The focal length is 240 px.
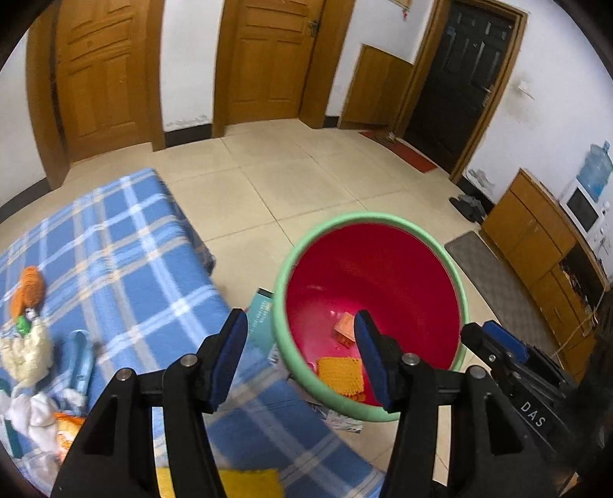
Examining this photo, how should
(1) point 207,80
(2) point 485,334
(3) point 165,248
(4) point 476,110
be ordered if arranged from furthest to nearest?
(4) point 476,110 > (1) point 207,80 > (3) point 165,248 > (2) point 485,334

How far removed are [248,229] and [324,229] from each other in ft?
2.539

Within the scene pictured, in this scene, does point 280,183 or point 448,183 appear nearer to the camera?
point 280,183

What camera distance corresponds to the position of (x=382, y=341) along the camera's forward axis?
0.088 m

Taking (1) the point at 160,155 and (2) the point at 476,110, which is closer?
(1) the point at 160,155

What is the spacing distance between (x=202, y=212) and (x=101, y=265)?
35.88 inches

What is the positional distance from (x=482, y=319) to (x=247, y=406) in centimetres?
123.2

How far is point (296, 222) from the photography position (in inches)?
42.84

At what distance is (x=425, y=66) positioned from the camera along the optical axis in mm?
1667

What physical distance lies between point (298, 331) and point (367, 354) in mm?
357

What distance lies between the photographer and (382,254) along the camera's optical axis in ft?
1.134

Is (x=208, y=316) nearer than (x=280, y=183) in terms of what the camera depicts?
Yes

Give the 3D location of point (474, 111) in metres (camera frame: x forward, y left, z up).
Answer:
(1.509, -1.574, 1.296)

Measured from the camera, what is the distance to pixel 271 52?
54.81 inches

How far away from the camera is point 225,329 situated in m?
0.094

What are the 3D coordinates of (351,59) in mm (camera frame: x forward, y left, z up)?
(1500, -384, 1595)

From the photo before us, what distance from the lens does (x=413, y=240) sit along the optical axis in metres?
0.304

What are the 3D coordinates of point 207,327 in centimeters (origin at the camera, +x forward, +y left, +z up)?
(16.4, 7.6, -6.0)

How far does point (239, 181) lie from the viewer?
1.219m

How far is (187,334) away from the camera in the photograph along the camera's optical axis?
0.157 m

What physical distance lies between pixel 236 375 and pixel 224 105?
174.2 cm

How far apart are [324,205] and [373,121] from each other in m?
1.604

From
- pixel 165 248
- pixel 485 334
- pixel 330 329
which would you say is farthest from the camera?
pixel 330 329
